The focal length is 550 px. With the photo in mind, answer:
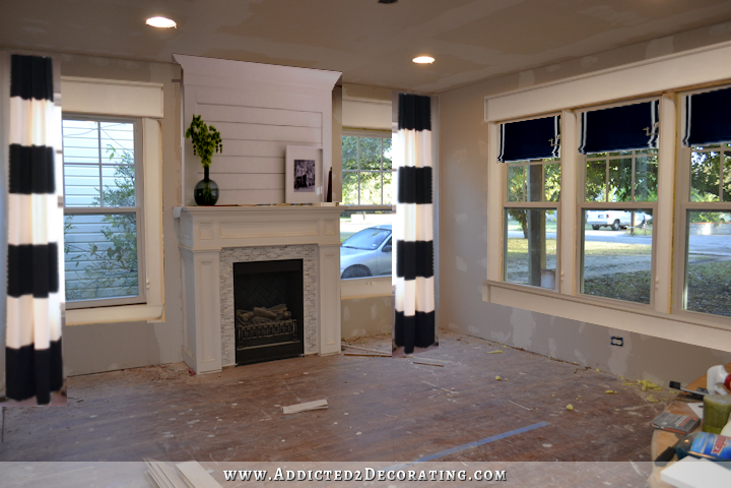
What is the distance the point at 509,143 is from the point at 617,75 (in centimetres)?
116

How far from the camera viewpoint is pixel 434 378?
169 inches

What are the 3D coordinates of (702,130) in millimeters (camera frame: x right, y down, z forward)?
(2232, -751, 3670)

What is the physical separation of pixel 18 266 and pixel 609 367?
177 inches

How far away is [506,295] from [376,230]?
56.7 inches

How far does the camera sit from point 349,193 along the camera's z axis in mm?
5504

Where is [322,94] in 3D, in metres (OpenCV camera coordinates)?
(-0.40, -1.40, 5.18)

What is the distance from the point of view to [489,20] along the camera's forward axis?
3.45m

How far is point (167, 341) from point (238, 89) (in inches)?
88.0

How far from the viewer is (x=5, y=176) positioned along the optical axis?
3994mm

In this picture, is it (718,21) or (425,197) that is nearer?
(718,21)

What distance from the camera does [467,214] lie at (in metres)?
5.55

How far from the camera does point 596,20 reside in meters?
3.48

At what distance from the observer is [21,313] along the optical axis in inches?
158

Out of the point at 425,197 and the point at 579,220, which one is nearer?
the point at 579,220

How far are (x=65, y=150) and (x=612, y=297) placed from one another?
14.7ft

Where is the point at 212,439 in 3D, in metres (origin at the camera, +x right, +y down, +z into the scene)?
(-0.89, 1.14, 3.21)

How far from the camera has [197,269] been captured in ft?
14.4

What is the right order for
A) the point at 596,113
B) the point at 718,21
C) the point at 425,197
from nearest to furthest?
the point at 718,21, the point at 596,113, the point at 425,197

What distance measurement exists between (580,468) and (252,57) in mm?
3561

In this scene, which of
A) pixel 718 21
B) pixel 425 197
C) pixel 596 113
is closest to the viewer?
pixel 718 21

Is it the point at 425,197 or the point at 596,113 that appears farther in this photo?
the point at 425,197

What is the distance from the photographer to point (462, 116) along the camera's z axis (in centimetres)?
552
